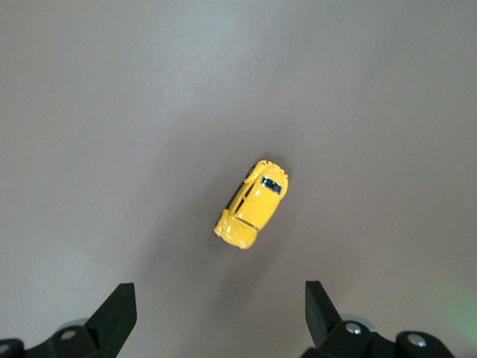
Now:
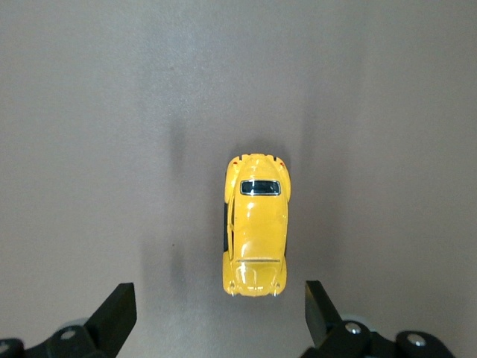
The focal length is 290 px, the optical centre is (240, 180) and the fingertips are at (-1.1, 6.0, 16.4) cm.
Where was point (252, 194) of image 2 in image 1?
[263, 185]
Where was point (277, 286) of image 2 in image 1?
[246, 243]
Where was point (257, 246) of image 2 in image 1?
[252, 215]
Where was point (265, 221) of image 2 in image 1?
[263, 204]
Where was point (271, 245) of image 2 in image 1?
[260, 218]
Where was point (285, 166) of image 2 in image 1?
[288, 180]
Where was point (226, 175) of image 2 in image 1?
[255, 168]
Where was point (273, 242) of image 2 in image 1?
[262, 218]
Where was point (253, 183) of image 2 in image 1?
[266, 179]
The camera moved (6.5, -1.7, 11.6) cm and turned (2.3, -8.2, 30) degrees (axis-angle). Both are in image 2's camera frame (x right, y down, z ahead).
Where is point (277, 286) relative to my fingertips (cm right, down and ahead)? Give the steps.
In image 1: (246, 243)
Lens distortion: small
Corrected for the turn = (246, 243) rotated by (-2.3, 8.2, -30) degrees = (321, 234)
Disparity in y = 234 − 286 = -52 px
Pixels from centre = 234 − 180 = 54 px
Depth = (focal length × move down − pixels from centre × move ahead) ÷ disparity = (290 × (-1.7) − 54 × 11.6) ÷ (-52) = (-493 − 626.4) ÷ (-52) = -1119.4 ÷ (-52) = 21.5 cm
Right of the camera = (x − centre x) × depth ÷ focal length = (277 − 240) × 21.5 ÷ 290 = 2.7 cm
Down from the camera = (y − centre y) × depth ÷ focal length = (286 − 180) × 21.5 ÷ 290 = 7.9 cm
Offset = (right, down, depth) − fingertips = (2.7, 7.9, 21.5) − (-1.1, 6.0, 16.4) = (3.8, 1.9, 5.1) cm
Between the fingers? no
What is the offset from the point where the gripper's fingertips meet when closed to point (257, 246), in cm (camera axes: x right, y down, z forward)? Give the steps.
In image 1: (252, 215)
Lens distortion: small
Corrected for the turn = (252, 215) rotated by (-2.3, 8.2, -30) degrees = (312, 205)
Disparity in x = 312 − 257 = 55 px
Pixels from centre = 312 − 240 = 72 px
Depth = (focal length × move right − pixels from centre × move ahead) ÷ disparity = (290 × 6.5 − 72 × 11.6) ÷ 55 = (1885 − 835.2) ÷ 55 = 1049.8 ÷ 55 = 19.1 cm
Right of the camera = (x − centre x) × depth ÷ focal length = (257 − 240) × 19.1 ÷ 290 = 1.1 cm
Down from the camera = (y − centre y) × depth ÷ focal length = (246 − 180) × 19.1 ÷ 290 = 4.3 cm
Offset = (right, down, depth) − fingertips = (1.1, 4.3, 19.1) − (-1.1, 6.0, 16.4) = (2.2, -1.7, 2.7) cm
Between the fingers? no
